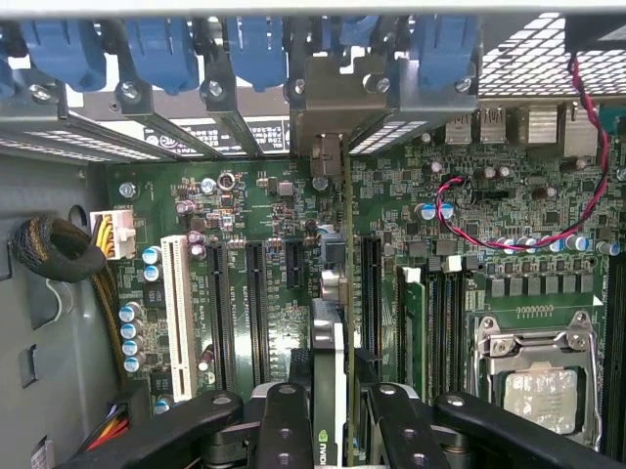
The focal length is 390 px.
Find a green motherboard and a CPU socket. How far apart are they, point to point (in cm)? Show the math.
Green motherboard: pixel (265, 215), depth: about 20.5 cm
CPU socket: pixel (538, 387), depth: about 21.6 cm
Gap in the image plane: about 18.1 cm
Depth gap = 21.6 - 20.5 = 1.1 cm
Total distance = sqrt(gap in the image plane^2 + depth gap^2) = sqrt(18.1^2 + 1.1^2) = 18.1 cm
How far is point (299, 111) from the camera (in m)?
0.096
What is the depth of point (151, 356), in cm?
20.7
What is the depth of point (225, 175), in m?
0.201
